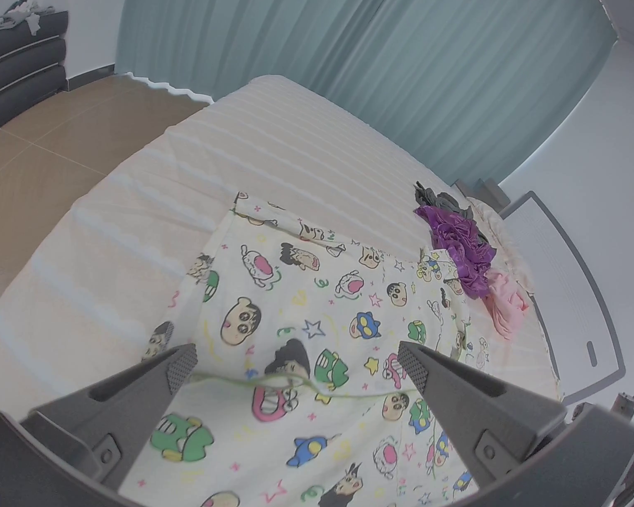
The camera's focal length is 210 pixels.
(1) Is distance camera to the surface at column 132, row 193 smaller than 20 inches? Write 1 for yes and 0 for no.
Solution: 1
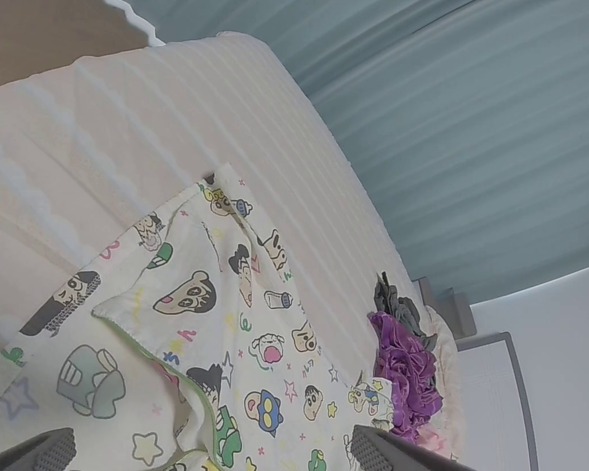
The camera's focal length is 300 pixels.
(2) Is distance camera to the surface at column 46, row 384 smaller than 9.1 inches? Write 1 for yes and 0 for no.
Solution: 1
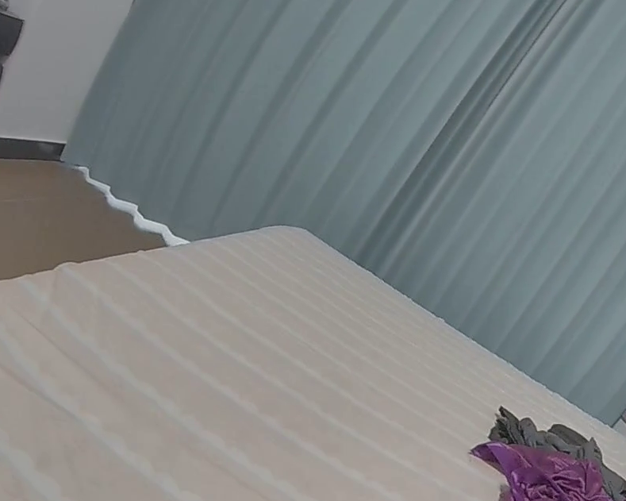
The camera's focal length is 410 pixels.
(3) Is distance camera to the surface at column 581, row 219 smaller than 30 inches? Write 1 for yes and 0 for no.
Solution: 0
